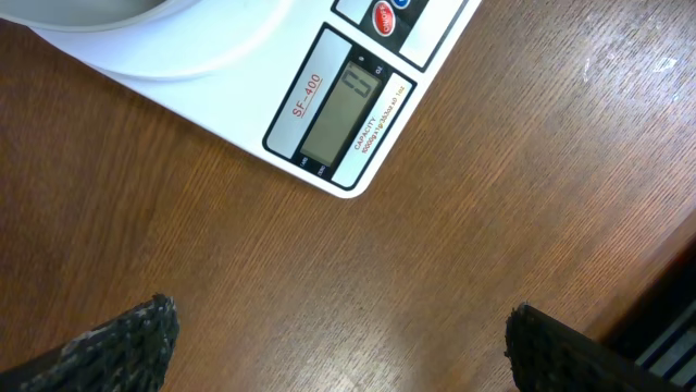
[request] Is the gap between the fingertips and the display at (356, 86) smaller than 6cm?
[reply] No.
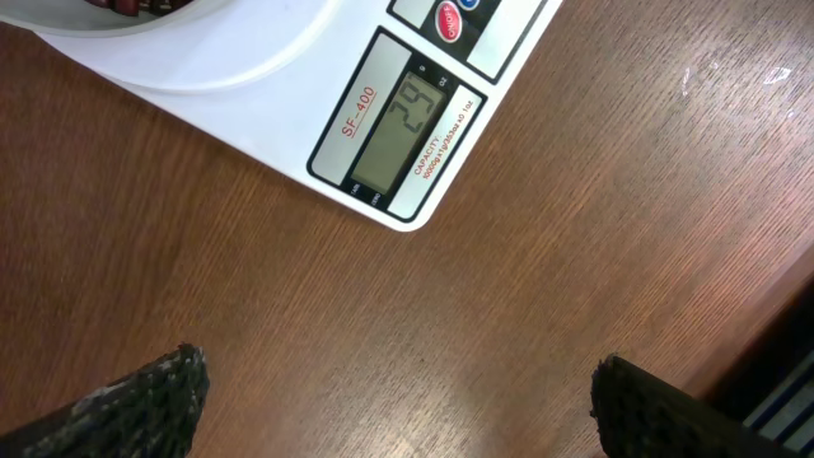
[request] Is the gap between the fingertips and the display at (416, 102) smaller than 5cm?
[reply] No.
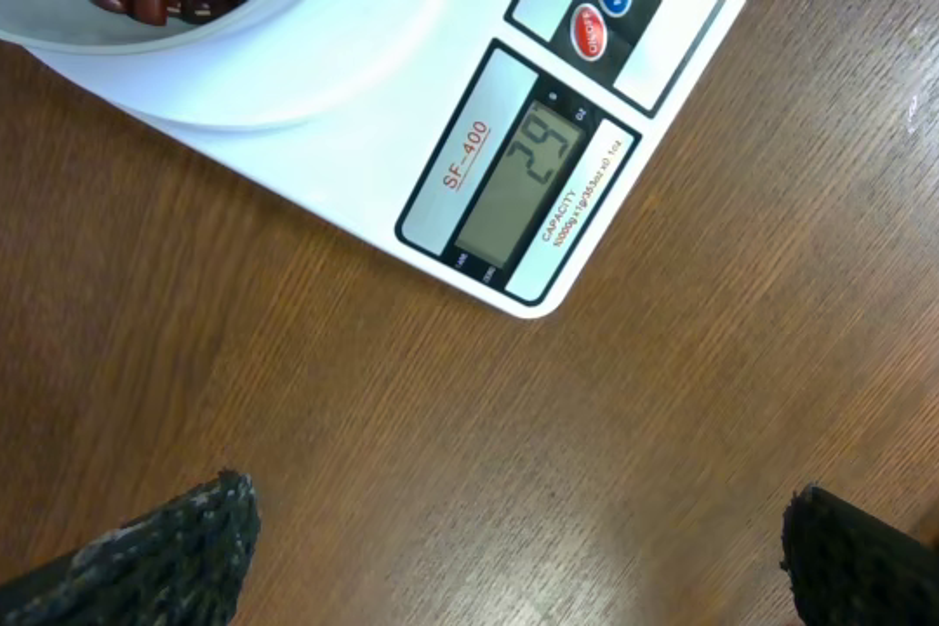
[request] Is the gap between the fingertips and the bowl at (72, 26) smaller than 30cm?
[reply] Yes.
